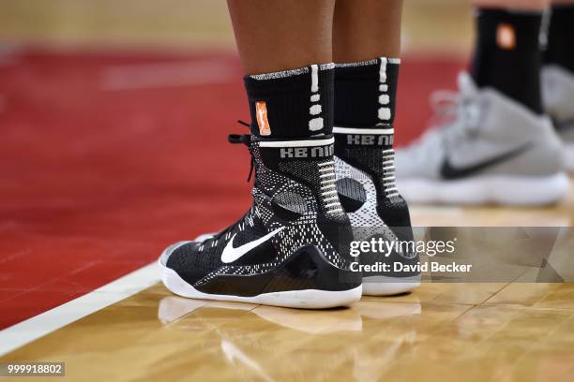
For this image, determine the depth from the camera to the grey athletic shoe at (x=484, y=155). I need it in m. That's 2.599 m.
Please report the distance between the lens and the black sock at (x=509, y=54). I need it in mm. About 2580 mm.
